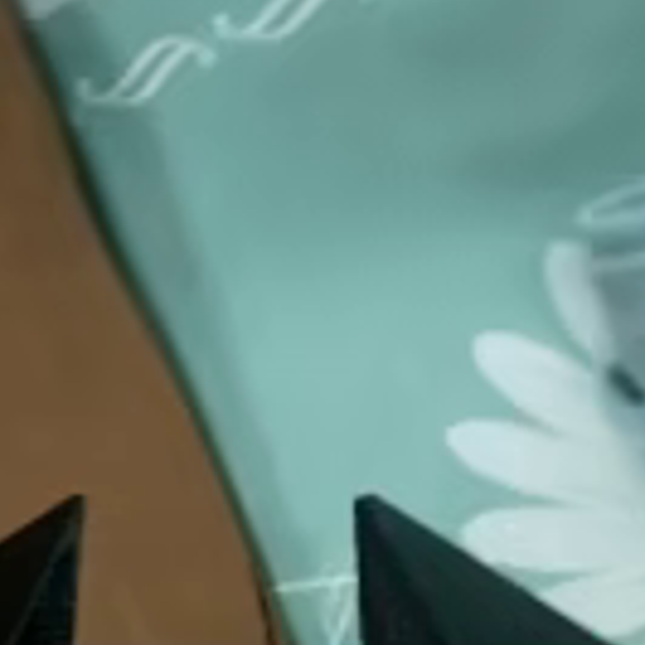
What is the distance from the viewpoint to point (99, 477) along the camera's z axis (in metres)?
0.278

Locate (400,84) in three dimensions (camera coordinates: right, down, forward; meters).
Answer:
(0.014, -0.044, 0.210)

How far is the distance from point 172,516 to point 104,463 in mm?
22

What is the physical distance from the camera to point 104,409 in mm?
269

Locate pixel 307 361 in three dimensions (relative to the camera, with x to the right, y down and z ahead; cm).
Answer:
(-0.3, 0.8, 24.4)

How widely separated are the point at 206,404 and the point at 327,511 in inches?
1.45

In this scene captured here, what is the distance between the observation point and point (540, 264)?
21.4 cm

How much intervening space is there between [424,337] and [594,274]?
1.42 inches

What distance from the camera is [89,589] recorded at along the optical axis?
0.296m

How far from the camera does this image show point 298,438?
25.0 cm

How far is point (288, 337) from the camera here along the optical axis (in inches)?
9.59

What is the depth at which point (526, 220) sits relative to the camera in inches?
8.30

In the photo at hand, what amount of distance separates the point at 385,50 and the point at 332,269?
0.155 ft

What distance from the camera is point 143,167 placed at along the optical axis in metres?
0.238

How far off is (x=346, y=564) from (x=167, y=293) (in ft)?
0.246

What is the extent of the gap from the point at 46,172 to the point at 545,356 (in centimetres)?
11.6

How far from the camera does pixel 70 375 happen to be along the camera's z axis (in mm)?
269

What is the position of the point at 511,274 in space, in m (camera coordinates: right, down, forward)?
(0.036, -0.009, 0.216)
